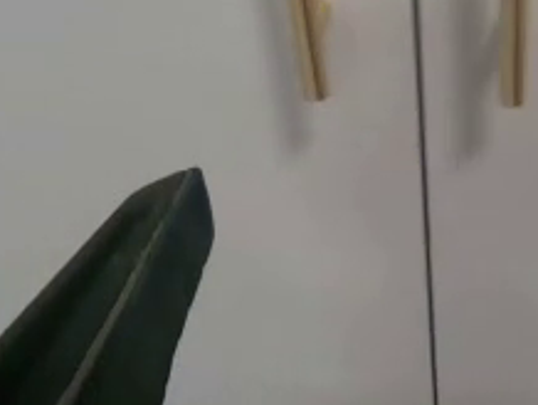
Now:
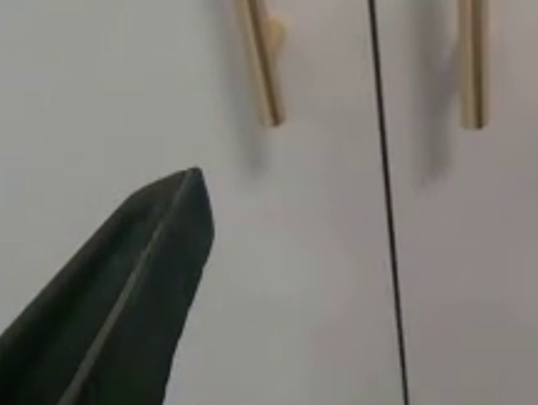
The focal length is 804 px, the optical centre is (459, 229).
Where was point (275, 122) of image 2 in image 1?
[318, 97]
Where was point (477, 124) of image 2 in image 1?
[515, 102]
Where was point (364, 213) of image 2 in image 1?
[398, 190]
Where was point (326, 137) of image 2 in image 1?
[366, 114]
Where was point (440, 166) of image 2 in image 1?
[474, 145]
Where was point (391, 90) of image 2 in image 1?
[430, 68]
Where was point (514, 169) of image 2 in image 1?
out of view
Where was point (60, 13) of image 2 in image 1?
out of view
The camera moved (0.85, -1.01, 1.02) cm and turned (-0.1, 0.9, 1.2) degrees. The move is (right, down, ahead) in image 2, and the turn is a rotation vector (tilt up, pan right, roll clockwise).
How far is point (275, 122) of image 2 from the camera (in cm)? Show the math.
Match in image 1: (318, 97)
Lens distortion: small
Corrected for the turn = (318, 97) rotated by (0.1, -0.9, -1.2) degrees = (302, 98)
Parallax in x = 302 - 275 = 27 px
Pixels from centre = 302 - 459 = -157 px
Depth = (focal length * move right - pixels from centre * move ahead) / parallax = (804 * 0.85 - (-157) * 1.02) / 27 = (683.4 - (-160.14)) / 27 = 843.54 / 27 = 31.2 cm
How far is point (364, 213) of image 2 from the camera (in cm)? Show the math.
Match in image 1: (398, 190)
Lens distortion: small
Corrected for the turn = (398, 190) rotated by (0.1, -0.9, -1.2) degrees = (384, 190)
Parallax in y = 190 - 213 = -23 px
Pixels from centre = 190 - 229 = -39 px
Depth = (focal length * move down - pixels from centre * move ahead) / parallax = (804 * (-1.01) - (-39) * 1.02) / (-23) = (-812.04 - (-39.78)) / (-23) = -772.26 / (-23) = 33.6 cm
